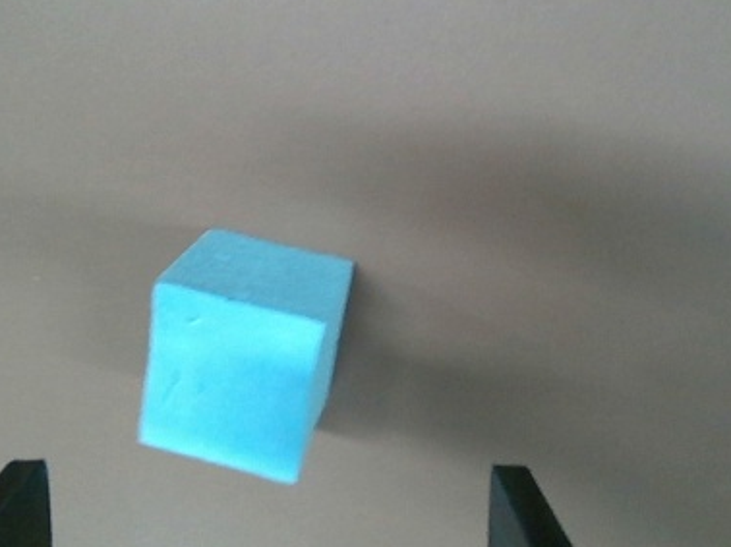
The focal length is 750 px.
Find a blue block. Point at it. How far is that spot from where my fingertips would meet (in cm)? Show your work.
Where the fingertips would meet: pixel (276, 482), depth ≈ 16.4 cm
Blue block: pixel (246, 323), depth ≈ 24.3 cm
Forward = object depth - fingertip depth = 24.3 - 16.4 = 7.9 cm
Right of the fingertips ≈ -1.5 cm
Down from the fingertips ≈ -2.3 cm
Distance = √(forward² + right² + down²) = √(7.9² + (-1.5)² + (-2.3)²) = 8.4 cm
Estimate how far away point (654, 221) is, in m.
0.270
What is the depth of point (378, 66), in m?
0.271
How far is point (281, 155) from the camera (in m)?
0.286
